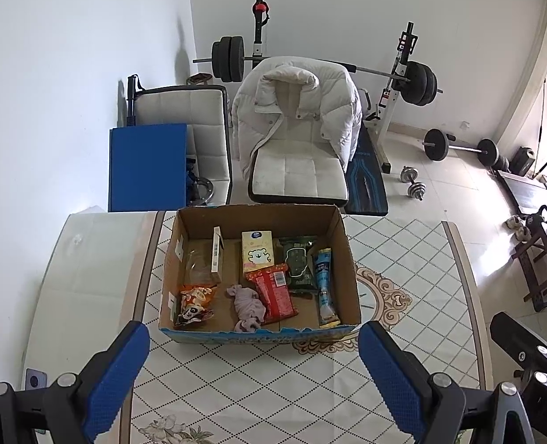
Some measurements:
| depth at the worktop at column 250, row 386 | 17.4 inches |
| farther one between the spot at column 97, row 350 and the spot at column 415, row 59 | the spot at column 415, row 59 |
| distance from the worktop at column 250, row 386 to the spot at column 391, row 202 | 64.6 inches |
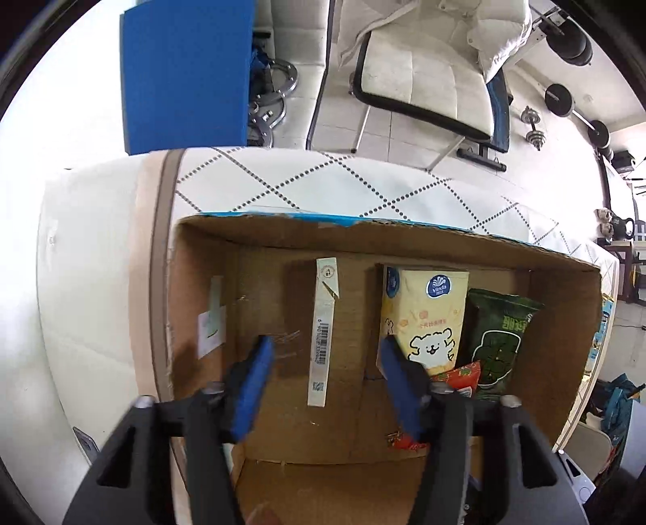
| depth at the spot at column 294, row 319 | 8.4 inches |
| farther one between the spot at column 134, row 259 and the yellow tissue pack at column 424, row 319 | the spot at column 134, row 259 |
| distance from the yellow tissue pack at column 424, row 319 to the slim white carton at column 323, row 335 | 3.1 inches |
